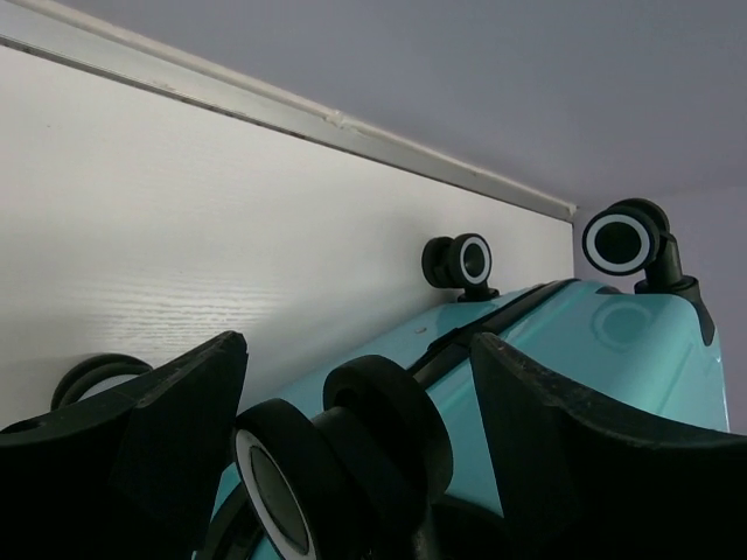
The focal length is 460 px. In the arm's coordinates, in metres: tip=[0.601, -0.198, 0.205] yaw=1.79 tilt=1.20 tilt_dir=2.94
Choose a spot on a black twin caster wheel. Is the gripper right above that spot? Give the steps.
Black twin caster wheel: at (458, 263)
Going straight down, the gripper lands at: (149, 340)
Offset right in the picture: about 0.263 m
Offset up in the picture: about 0.074 m
Picture right, in the arm's axes = (cos(yaw), sin(yaw)) = (cos(1.79), sin(1.79)) = (-0.217, 0.976)
Picture up, in the arm's axes = (-sin(yaw), cos(yaw)) = (-0.976, -0.217)
Move = offset right * picture right + offset up * picture up = 0.263 * (-0.217, 0.976) + 0.074 * (-0.976, -0.217) = (-0.129, 0.241) m
Goal = tip + move = (0.601, -0.198) + (-0.129, 0.241) = (0.472, 0.043) m
Length of the move = sqrt((-0.129)^2 + 0.241^2) = 0.273 m
Lined up (within 0.02 m)? 0.273 >= 0.02, so no
